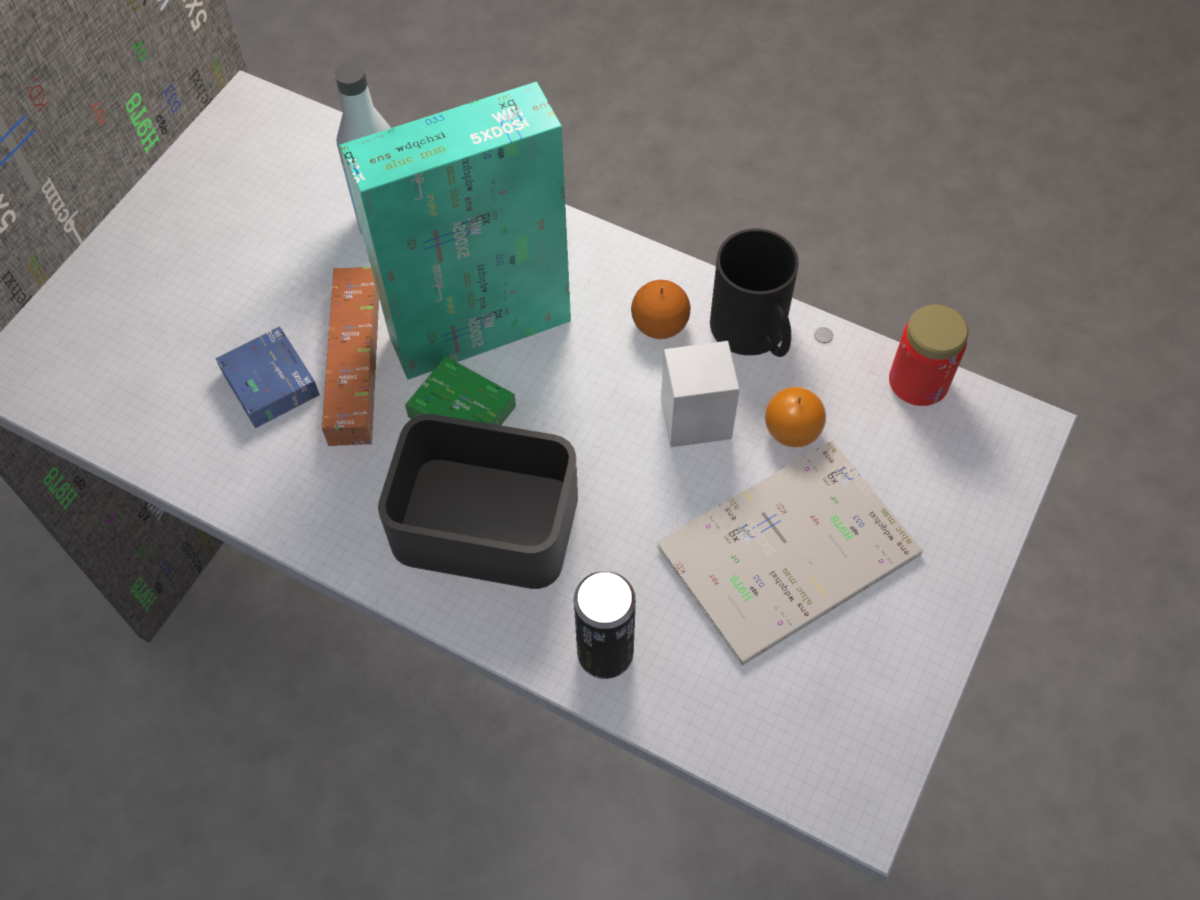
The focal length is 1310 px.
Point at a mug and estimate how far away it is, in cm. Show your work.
Pixel: (754, 310)
Endpoints: (748, 355), (760, 229)
Size in pixels = √((760 - 748)² + (355 - 229)²) = 127 px
Actual size ≈ 13.3 cm
Depth = focal length × actual size / size in pixels = 1310 × 13.3 / 127 = 137.2 cm
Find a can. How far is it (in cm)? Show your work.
Pixel: (605, 624)
Endpoints: (575, 625), (634, 625)
Size in pixels = 634 - 575 = 59 px
Actual size ≈ 5.0 cm
Depth = focal length × actual size / size in pixels = 1310 × 5.0 / 59 = 111.0 cm
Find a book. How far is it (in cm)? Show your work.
Pixel: (787, 551)
Endpoints: (698, 604), (875, 494)
Size in pixels = √((875 - 698)² + (604 - 494)²) = 208 px
Actual size ≈ 21.4 cm
Depth = focal length × actual size / size in pixels = 1310 × 21.4 / 208 = 134.8 cm
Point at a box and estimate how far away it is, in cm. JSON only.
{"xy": [461, 395], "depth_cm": 134.0}
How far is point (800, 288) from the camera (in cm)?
231.3
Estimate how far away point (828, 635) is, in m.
1.24
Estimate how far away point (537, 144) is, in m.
1.16
